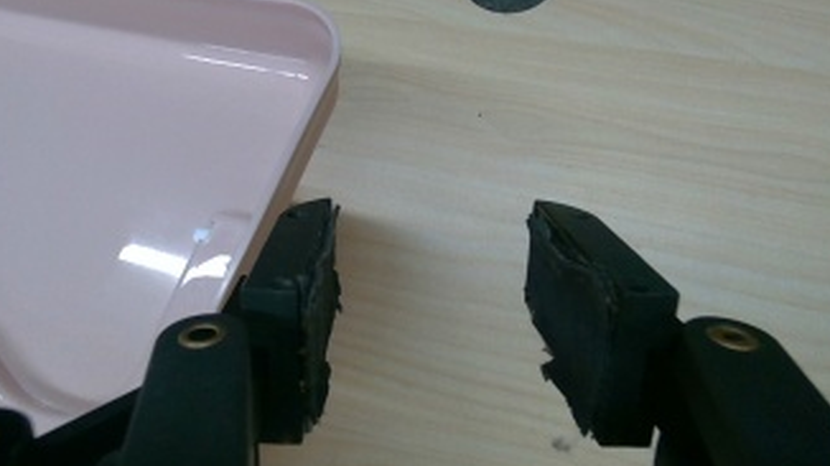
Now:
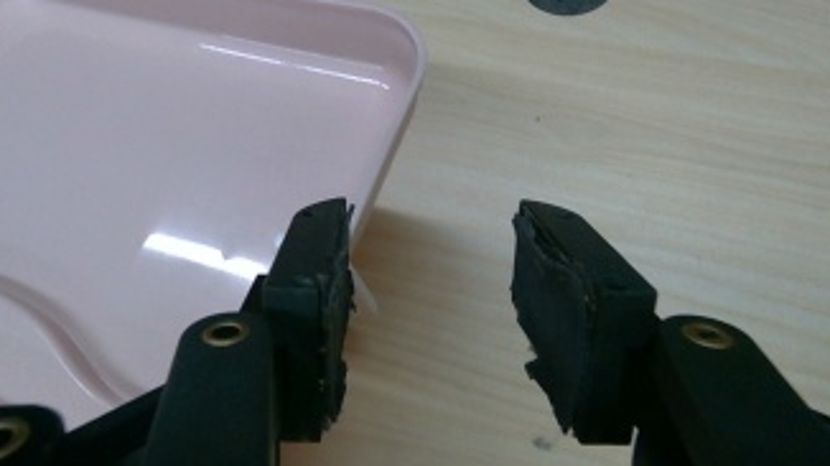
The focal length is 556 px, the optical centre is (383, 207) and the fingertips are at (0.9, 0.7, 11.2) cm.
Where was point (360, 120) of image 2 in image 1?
[282, 115]
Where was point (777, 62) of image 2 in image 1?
[711, 53]
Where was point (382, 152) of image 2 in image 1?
[299, 142]
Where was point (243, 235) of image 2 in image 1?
[168, 231]
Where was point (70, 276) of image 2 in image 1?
out of view
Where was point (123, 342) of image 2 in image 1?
[48, 342]
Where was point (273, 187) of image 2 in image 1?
[198, 182]
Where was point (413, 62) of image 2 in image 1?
[329, 53]
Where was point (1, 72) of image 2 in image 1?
out of view
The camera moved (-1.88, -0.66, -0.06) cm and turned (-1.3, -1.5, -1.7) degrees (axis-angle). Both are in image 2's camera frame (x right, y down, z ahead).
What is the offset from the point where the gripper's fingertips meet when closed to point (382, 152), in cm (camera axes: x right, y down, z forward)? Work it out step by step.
Match in image 1: (299, 142)
Lens distortion: small
Corrected for the turn = (299, 142) rotated by (1.3, 1.5, 1.7) degrees = (316, 127)
Disparity in x = 316 - 382 = -66 px
Pixels from centre = 316 - 383 = -67 px
Depth = (focal length * move right - pixels from centre * move ahead) / disparity = (556 * (-1.88) - (-67) * (-0.06)) / (-66) = (-1045.28 - 4.02) / (-66) = -1049.3 / (-66) = 15.9 cm
Right of the camera = (x - centre x) * depth / focal length = (382 - 383) * 15.9 / 556 = 0.0 cm
Down from the camera = (y - centre y) * depth / focal length = (152 - 207) * 15.9 / 556 = -1.6 cm
Offset = (right, down, depth) - fingertips = (0.0, -1.6, 15.9) - (0.9, 0.7, 11.2) = (-0.9, -2.3, 4.7) cm
If I closed now, would that point be between the fingertips? no
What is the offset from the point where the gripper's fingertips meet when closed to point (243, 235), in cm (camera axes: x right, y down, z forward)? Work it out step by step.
Match in image 1: (168, 231)
Lens distortion: small
Corrected for the turn = (168, 231) rotated by (1.3, 1.5, 1.7) degrees = (184, 212)
Disparity in x = 184 - 243 = -59 px
Pixels from centre = 184 - 383 = -199 px
Depth = (focal length * move right - pixels from centre * move ahead) / disparity = (556 * (-1.88) - (-199) * (-0.06)) / (-59) = (-1045.28 - 11.94) / (-59) = -1057.22 / (-59) = 17.9 cm
Right of the camera = (x - centre x) * depth / focal length = (243 - 383) * 17.9 / 556 = -4.5 cm
Down from the camera = (y - centre y) * depth / focal length = (235 - 207) * 17.9 / 556 = 0.9 cm
Offset = (right, down, depth) - fingertips = (-4.5, 0.9, 17.9) - (0.9, 0.7, 11.2) = (-5.4, 0.2, 6.7) cm
If I closed now, would that point be between the fingertips? no
